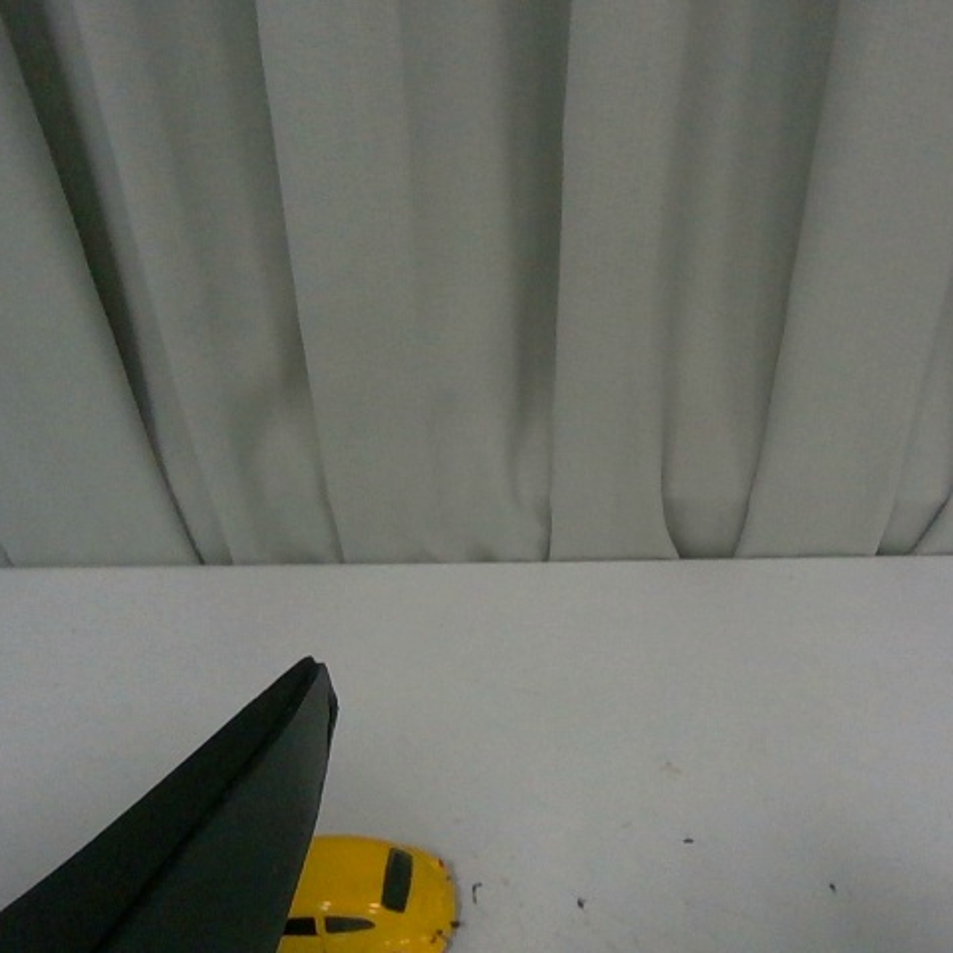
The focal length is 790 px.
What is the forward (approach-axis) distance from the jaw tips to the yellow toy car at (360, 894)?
Approx. 11.8 centimetres.
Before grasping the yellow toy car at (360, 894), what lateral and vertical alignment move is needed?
Slide 8.7 centimetres to the left and 23.5 centimetres down.
